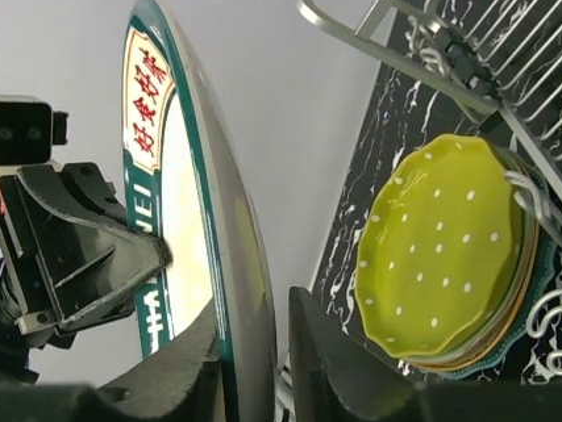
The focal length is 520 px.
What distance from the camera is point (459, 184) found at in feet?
1.431

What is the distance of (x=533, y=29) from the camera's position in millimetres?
484

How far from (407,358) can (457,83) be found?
0.715 feet

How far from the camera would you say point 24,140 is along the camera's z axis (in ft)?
1.068

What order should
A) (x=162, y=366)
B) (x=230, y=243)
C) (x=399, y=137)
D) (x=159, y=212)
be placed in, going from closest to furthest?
(x=162, y=366), (x=230, y=243), (x=159, y=212), (x=399, y=137)

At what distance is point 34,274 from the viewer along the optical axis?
0.287 m

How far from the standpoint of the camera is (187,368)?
85 mm

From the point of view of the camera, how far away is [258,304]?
0.115 meters

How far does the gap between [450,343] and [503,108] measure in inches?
7.11

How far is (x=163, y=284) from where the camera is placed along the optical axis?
0.835 feet

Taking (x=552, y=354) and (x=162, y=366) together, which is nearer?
(x=162, y=366)

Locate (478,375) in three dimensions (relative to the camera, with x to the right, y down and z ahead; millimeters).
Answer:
(158, 132, 409)

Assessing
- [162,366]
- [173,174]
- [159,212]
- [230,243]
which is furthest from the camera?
[159,212]

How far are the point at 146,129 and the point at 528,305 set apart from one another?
290 millimetres

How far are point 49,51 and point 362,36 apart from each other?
1.606 ft

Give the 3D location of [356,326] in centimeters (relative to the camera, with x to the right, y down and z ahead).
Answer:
(8.8, 13.6, 60.1)

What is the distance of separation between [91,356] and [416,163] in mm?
518

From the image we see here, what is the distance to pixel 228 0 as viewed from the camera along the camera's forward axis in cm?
73.9

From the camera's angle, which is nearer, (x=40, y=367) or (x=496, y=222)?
(x=496, y=222)

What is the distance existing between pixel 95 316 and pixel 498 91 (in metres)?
0.333

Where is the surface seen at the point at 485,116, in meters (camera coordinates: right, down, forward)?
(0.156, -0.072, 0.399)

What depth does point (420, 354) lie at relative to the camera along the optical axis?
0.404 meters

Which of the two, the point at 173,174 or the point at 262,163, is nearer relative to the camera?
the point at 173,174
